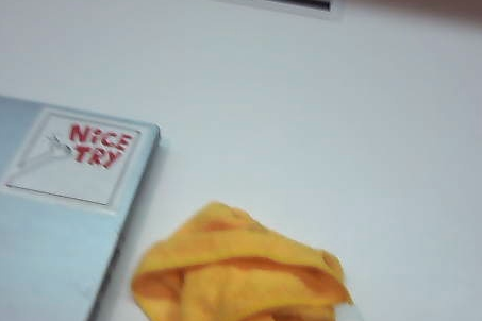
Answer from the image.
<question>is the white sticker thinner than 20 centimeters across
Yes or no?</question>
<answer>yes</answer>
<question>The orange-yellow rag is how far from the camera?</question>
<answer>That's 30.1 centimeters.</answer>
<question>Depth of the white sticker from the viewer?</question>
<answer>I'd estimate 37.6 centimeters.</answer>
